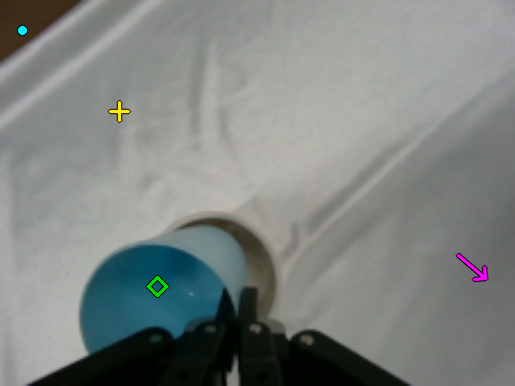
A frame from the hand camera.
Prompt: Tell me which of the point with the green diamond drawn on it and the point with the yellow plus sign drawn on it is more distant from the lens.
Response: The point with the yellow plus sign drawn on it.

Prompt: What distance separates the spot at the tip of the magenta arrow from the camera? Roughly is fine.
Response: 28 cm.

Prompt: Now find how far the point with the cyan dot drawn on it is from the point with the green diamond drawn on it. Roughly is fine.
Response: 32 cm.

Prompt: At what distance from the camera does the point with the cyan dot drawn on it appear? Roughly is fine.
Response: 32 cm.

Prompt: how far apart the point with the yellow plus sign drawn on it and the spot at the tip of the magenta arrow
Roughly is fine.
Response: 38 cm.

